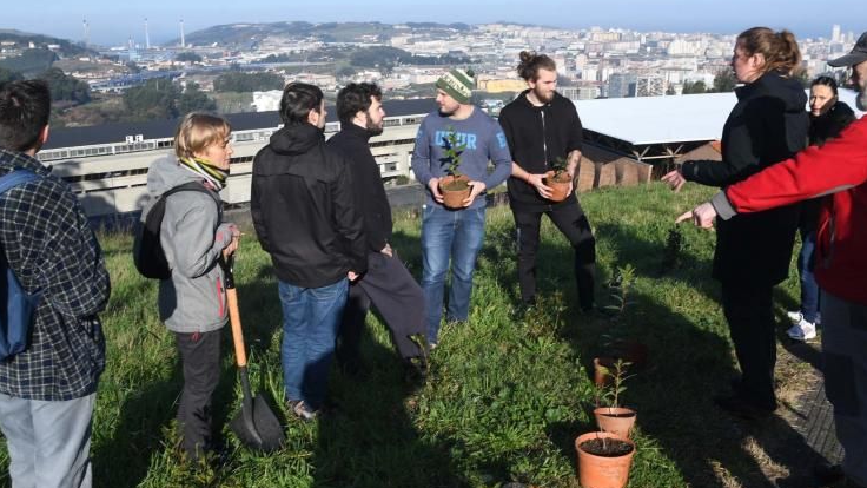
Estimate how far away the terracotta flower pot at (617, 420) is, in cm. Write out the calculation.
Opposite edges: (593, 415), (636, 415)
True size ≈ 22.2 cm
Size in pixels = 636 - 593 = 43 px
Focal length ≈ 770 px
Distance = focal length · true size / size in pixels = 770 · 22.2 / 43 = 397.5 cm
